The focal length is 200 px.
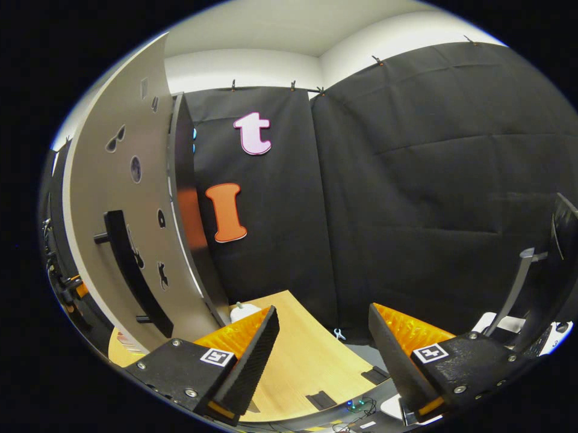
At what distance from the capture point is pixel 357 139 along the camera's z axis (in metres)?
0.866

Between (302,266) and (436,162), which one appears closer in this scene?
(436,162)

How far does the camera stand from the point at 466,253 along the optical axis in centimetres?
42.0

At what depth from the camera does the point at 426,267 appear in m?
0.568

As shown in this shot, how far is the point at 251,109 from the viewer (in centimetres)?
97.4

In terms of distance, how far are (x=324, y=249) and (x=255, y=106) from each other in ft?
3.609

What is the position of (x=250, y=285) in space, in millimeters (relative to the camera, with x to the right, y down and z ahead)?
(-228, 439, 1012)

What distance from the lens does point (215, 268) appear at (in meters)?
0.934

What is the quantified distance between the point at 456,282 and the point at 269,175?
1.045 m

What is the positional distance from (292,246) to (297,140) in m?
0.721

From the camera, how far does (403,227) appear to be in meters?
0.667

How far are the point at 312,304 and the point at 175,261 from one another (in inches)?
41.43

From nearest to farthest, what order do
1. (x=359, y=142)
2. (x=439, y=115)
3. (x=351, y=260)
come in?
(x=439, y=115) → (x=359, y=142) → (x=351, y=260)

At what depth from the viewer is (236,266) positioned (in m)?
0.978

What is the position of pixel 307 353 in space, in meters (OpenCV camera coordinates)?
(0.038, 0.515, 0.486)

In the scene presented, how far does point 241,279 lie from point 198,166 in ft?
2.332

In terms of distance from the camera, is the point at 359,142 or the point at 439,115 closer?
the point at 439,115

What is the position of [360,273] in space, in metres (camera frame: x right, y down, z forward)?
(0.387, 0.360, 0.969)

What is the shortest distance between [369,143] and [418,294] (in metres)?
0.805

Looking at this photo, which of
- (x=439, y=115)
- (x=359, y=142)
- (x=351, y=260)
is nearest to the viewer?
(x=439, y=115)

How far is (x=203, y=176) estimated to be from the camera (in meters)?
0.894

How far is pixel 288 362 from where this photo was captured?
44.7 centimetres

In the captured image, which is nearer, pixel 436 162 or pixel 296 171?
pixel 436 162
